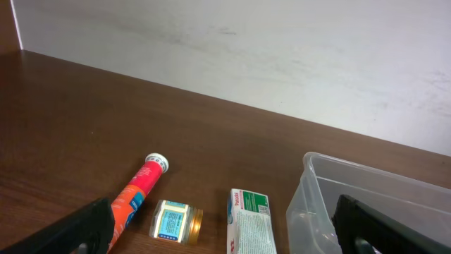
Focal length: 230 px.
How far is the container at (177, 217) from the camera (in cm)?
24.0
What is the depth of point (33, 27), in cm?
57.4
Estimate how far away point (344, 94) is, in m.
0.593
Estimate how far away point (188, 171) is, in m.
0.356
